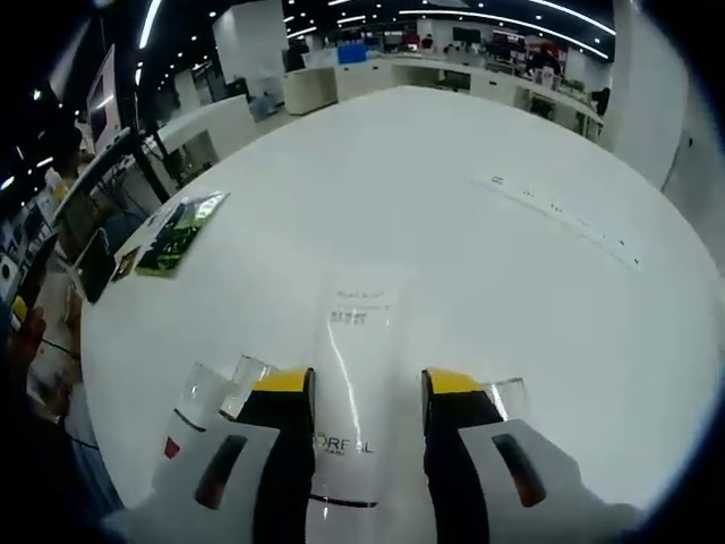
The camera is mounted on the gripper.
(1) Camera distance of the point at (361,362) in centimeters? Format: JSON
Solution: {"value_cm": 14.8}
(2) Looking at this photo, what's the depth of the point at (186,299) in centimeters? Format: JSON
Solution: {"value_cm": 19.1}
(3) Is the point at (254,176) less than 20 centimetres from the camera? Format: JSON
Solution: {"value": false}
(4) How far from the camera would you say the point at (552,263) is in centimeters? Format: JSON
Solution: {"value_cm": 18.0}
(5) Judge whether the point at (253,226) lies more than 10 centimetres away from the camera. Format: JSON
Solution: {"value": true}
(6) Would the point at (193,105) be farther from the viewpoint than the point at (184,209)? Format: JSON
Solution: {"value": true}
